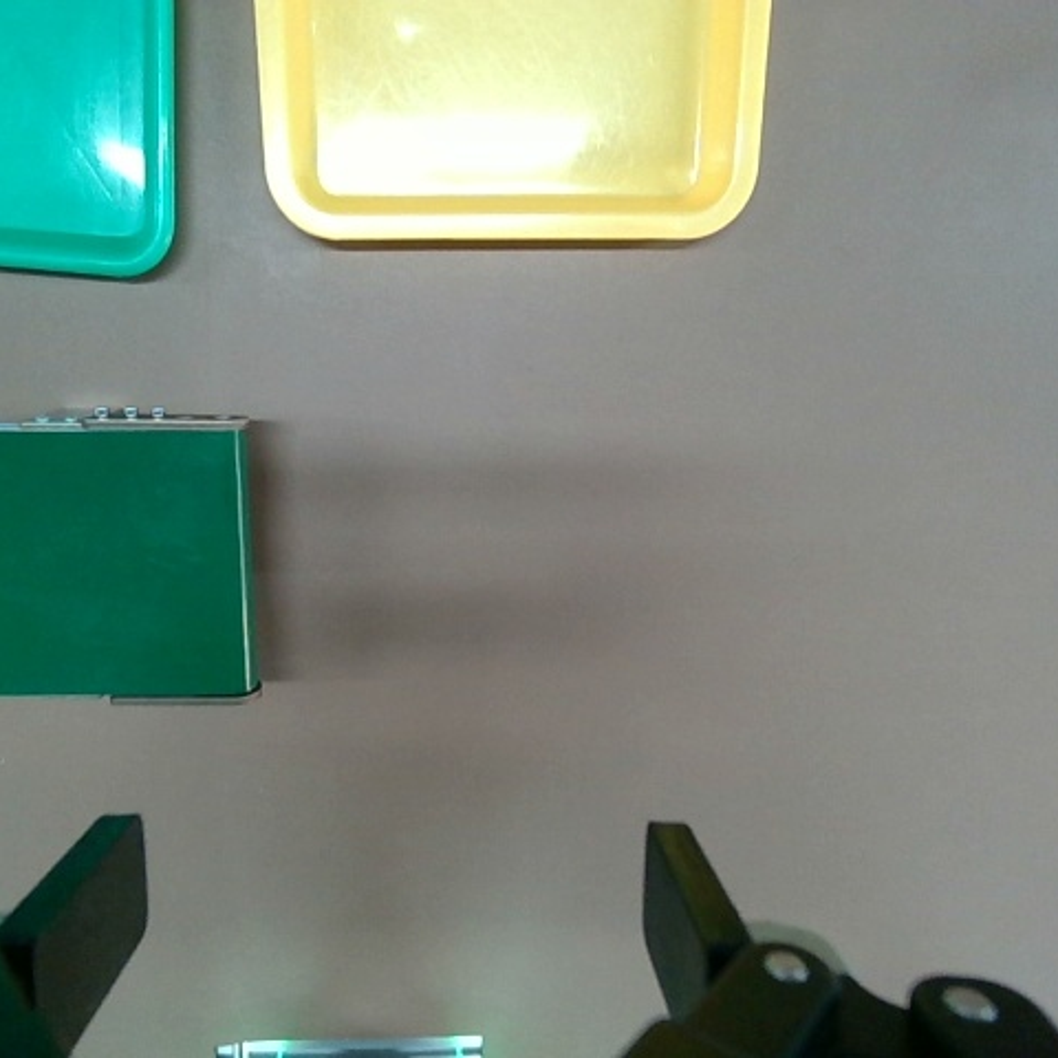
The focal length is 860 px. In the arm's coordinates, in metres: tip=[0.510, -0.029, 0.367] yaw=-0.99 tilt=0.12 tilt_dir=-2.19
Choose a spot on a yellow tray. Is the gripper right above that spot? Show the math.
Yellow tray: pixel (422, 120)
Spot straight below the gripper: (408, 492)
Gap right in the image ≈ 0.012 m
Gap up in the image ≈ 0.209 m
Image right, in the arm's axes = (cos(yaw), sin(yaw)) = (cos(-0.99), sin(-0.99)) = (0.549, -0.836)
Image up, in the arm's axes = (-sin(yaw), cos(yaw)) = (0.836, 0.549)
Move = gap right × image right + gap up × image up = 0.012 × (0.549, -0.836) + 0.209 × (0.836, 0.549) = (0.181, 0.105) m
New position = tip + move = (0.510, -0.029) + (0.181, 0.105) = (0.691, 0.076) m
Distance to move = √(0.181² + 0.105²) = 0.209 m
Lined up (within 0.02 m)? 0.209 ≥ 0.02, so no
